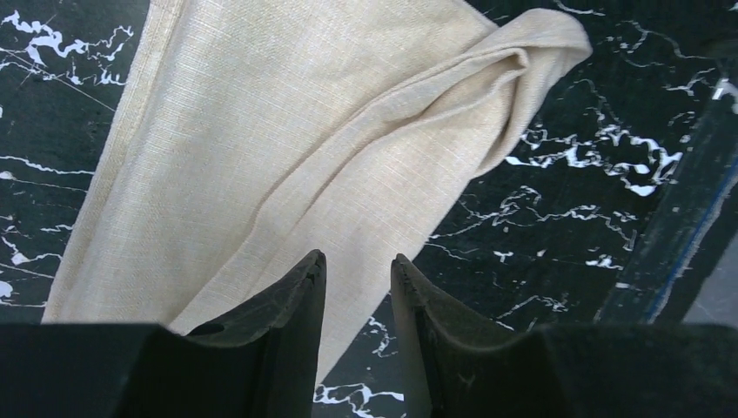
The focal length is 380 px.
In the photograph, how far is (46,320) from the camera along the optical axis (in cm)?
18.2

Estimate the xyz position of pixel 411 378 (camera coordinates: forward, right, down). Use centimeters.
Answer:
(9.2, 1.2, 4.1)

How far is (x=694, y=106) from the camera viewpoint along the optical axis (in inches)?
10.75

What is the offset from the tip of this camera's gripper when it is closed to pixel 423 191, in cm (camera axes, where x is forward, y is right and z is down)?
(5.5, 3.6, -2.9)

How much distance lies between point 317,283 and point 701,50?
0.313 meters

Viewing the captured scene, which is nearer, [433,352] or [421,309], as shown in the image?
[433,352]

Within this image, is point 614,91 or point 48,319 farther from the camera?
point 614,91

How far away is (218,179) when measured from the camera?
0.583ft

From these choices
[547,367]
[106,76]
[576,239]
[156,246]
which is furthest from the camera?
[576,239]

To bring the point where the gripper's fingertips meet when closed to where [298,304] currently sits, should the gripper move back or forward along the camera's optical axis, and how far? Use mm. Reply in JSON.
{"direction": "back", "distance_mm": 59}

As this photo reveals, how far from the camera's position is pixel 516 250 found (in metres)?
0.269

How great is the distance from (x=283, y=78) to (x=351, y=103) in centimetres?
3.4

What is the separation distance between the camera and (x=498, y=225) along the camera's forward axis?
25.5cm

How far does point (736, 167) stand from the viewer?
1.035ft

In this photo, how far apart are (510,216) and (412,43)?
136 millimetres

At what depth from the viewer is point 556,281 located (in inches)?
11.66

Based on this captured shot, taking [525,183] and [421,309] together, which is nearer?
[421,309]

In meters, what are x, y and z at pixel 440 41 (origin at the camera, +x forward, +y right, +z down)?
(0.188, 0.040, -0.086)

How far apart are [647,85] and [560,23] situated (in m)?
0.133

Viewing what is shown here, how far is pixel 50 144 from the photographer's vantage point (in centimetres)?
15.9

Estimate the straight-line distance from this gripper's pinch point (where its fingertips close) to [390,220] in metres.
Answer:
0.061

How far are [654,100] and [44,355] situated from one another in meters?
0.337

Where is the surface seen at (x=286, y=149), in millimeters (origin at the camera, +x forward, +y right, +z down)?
(183, -37, -31)

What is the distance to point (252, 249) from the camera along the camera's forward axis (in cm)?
20.0

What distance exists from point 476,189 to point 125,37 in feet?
0.653

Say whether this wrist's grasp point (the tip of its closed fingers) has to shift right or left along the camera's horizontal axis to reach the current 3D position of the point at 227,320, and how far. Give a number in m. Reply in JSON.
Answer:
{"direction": "left", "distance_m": 0.026}

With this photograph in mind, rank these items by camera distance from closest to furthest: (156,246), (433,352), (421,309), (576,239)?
(433,352) < (421,309) < (156,246) < (576,239)
